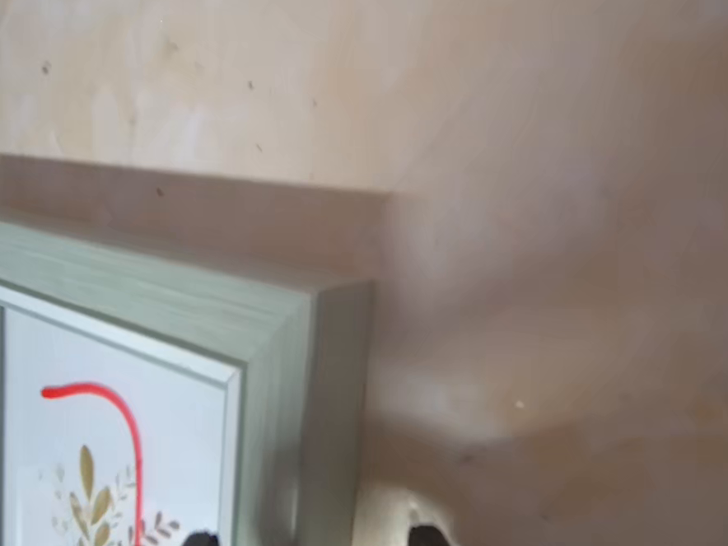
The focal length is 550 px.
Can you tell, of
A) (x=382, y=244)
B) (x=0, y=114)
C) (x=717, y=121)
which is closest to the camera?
(x=717, y=121)

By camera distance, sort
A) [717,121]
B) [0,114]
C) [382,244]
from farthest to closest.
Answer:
[0,114], [382,244], [717,121]

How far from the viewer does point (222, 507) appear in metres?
0.104

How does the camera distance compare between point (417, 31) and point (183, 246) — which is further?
point (183, 246)

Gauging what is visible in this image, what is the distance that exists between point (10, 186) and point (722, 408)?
18.8 cm

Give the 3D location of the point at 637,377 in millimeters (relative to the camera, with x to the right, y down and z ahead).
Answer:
(41, 15, 91)

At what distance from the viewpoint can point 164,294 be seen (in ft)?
0.354

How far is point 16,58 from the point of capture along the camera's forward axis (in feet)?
0.522

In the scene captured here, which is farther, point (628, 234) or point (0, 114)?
point (0, 114)

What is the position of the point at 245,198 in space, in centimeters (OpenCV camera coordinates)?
(-2.7, -1.6, 12.1)

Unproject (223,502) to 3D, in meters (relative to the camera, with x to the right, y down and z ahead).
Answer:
(-0.027, 0.041, 0.104)

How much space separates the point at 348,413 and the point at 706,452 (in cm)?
5.6

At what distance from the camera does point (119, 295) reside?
0.374 ft

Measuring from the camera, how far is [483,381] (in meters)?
0.102

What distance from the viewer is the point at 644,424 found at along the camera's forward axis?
9.1 centimetres

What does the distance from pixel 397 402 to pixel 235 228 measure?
0.164 feet

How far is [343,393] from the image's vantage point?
0.346ft

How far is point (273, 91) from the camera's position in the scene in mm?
117

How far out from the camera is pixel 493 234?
99 millimetres

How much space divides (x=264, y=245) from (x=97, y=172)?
6.0 cm

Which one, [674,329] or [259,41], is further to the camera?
[259,41]

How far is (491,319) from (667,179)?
33 millimetres
